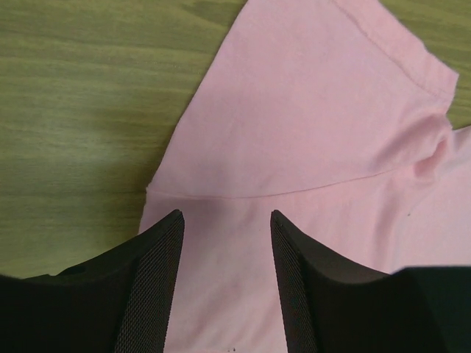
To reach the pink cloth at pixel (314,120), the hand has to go right.
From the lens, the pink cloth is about 19.5 centimetres away.
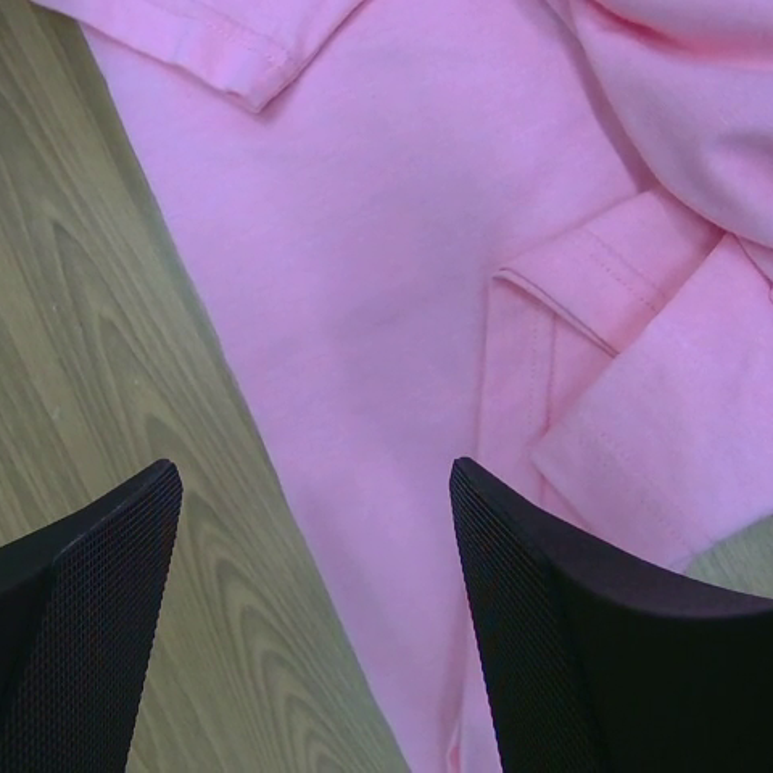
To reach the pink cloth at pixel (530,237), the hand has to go right.
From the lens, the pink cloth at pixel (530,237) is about 21.6 centimetres away.
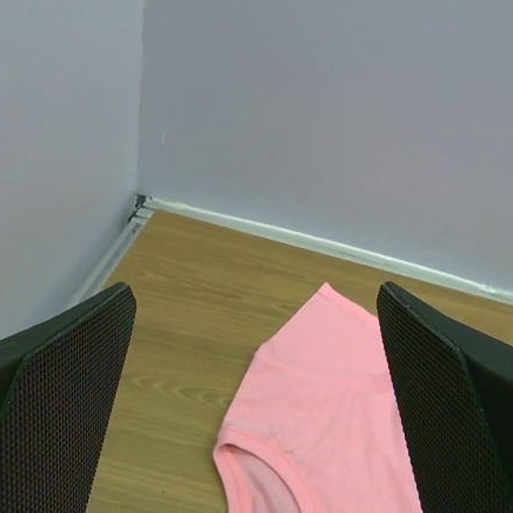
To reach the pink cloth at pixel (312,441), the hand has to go right.
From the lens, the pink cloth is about 48.4 centimetres away.
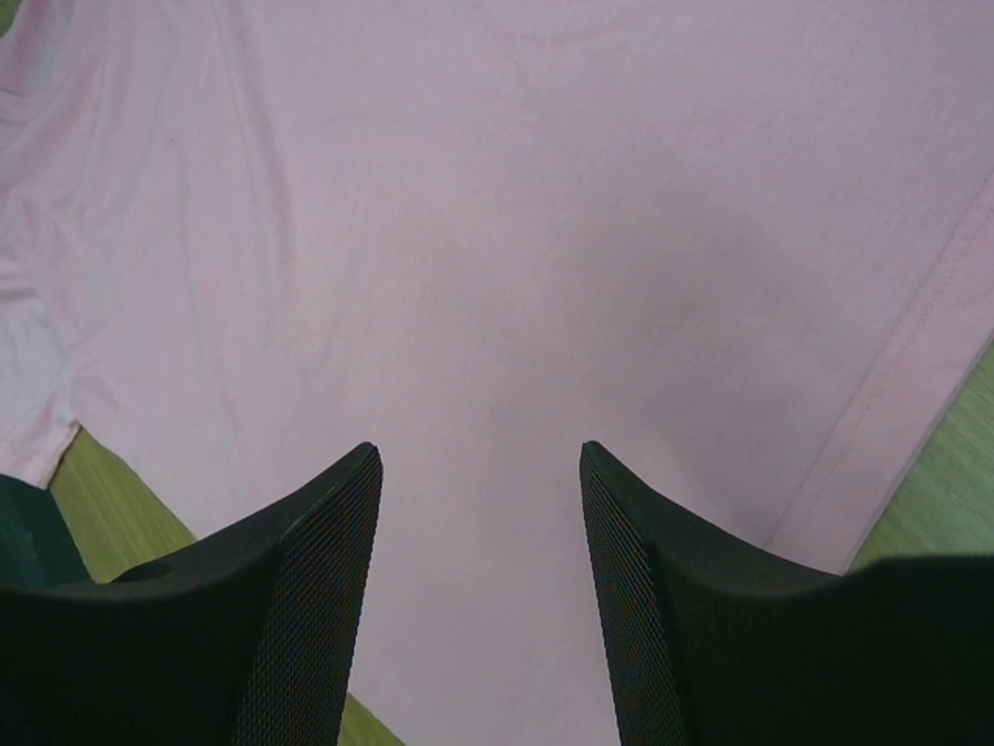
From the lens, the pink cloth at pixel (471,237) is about 26.0 centimetres away.
